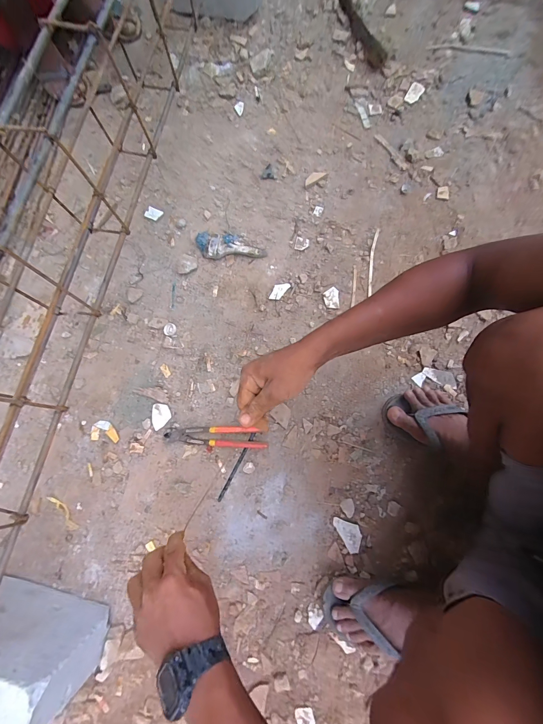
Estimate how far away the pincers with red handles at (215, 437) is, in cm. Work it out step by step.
Edges: (164, 438), (266, 443)
Actual size across the view ≈ 21.7 cm
Size in pixels = √((266 - 164)² + (443 - 438)²) = 102 px
Focal length ≈ 310 px
Distance = focal length × actual size / size in pixels = 310 × 21.7 / 102 = 66.0 cm
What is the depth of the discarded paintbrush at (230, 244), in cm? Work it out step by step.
Edges: (196, 246), (265, 251)
Actual size across the view ≈ 17.2 cm
Size in pixels = √((265 - 196)² + (251 - 246)²) = 69 px
Distance = focal length × actual size / size in pixels = 310 × 17.2 / 69 = 77.3 cm
